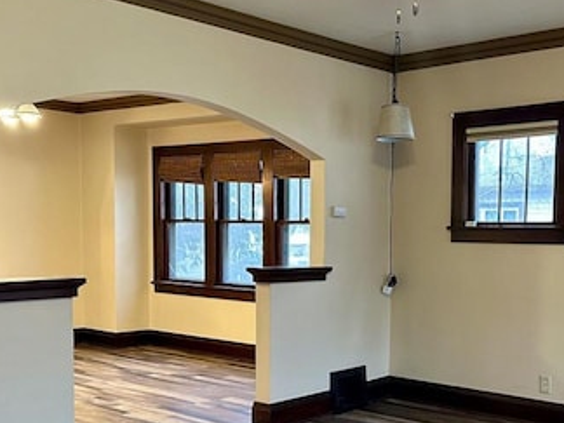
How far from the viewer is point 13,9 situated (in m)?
3.91

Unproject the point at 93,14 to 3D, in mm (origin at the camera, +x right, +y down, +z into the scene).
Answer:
(-936, -980, 4217)

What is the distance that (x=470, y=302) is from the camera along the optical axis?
5443 mm

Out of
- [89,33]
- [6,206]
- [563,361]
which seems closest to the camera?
[89,33]

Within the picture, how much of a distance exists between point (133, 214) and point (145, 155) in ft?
2.12

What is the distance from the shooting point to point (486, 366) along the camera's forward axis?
17.5 feet

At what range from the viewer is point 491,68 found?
17.7ft

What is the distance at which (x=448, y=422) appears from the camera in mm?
5116

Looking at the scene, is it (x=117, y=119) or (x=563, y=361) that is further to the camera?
(x=117, y=119)

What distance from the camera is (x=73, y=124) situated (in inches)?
342

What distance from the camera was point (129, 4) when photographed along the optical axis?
14.3 feet

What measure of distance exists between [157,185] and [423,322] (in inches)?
152

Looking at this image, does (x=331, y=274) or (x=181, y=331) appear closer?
(x=331, y=274)

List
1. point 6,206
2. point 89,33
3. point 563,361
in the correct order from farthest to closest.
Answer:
point 6,206, point 563,361, point 89,33

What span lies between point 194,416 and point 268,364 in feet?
2.41

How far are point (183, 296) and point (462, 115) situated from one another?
3.91m

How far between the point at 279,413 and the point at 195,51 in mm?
2290

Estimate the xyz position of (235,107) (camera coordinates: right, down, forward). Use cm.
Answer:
(-27, -62, 488)

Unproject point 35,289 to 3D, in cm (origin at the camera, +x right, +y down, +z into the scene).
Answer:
(-117, 38, 390)

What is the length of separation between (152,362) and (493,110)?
4.00m

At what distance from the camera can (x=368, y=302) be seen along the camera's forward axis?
5764 millimetres

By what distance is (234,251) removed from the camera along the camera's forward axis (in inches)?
314

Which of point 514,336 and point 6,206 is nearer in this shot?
point 514,336
